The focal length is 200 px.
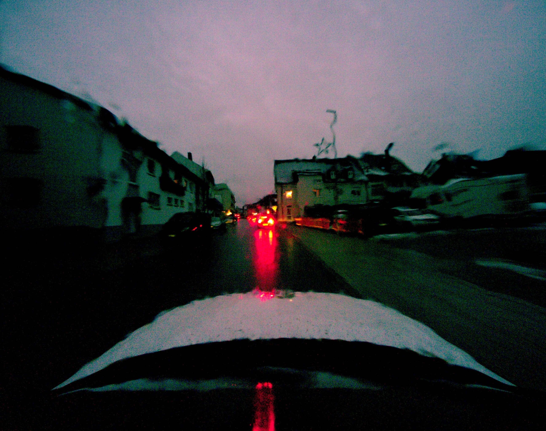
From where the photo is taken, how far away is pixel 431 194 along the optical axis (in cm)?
1492

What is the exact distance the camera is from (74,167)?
11171 millimetres

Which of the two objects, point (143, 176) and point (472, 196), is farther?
point (143, 176)

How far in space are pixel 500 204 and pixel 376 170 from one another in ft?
94.0

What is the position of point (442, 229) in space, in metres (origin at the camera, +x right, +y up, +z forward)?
(9.62, -0.87, 11.84)

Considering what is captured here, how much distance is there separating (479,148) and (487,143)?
186 millimetres

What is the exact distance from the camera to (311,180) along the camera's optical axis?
3500 cm

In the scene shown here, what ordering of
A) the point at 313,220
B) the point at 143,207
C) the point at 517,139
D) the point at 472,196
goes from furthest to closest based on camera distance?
the point at 313,220 → the point at 143,207 → the point at 472,196 → the point at 517,139

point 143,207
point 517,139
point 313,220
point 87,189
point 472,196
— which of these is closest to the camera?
point 517,139

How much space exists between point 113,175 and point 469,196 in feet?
71.5

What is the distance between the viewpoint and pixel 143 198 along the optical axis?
52.2 ft

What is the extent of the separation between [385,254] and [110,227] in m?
14.5

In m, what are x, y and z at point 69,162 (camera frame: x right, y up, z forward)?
(-11.37, 2.81, 11.20)

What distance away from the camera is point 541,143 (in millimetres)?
5004

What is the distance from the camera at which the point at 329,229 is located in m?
16.4

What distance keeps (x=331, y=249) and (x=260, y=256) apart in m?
2.95

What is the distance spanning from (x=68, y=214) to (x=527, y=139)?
18464 mm

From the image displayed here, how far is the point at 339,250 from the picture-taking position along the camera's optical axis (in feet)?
26.0

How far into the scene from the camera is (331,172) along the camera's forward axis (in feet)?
117

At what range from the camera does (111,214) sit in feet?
40.5

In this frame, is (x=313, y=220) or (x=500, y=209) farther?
(x=313, y=220)

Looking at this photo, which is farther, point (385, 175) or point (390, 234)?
point (385, 175)

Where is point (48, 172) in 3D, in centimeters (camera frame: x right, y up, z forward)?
(-1237, 222, 1107)
